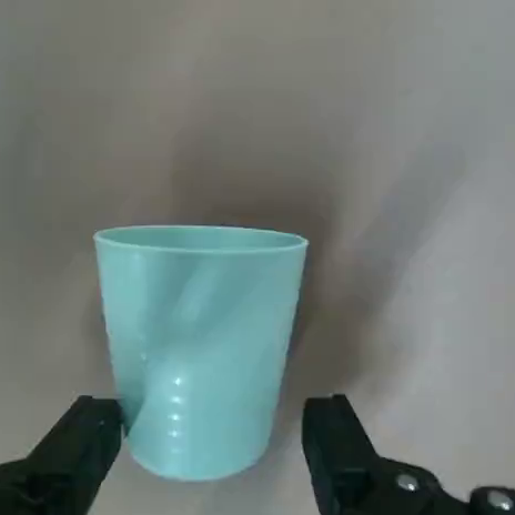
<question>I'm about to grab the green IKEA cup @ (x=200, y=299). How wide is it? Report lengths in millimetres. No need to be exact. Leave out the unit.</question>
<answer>60</answer>
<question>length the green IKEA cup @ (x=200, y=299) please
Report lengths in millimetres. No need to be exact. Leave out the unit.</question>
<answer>92</answer>
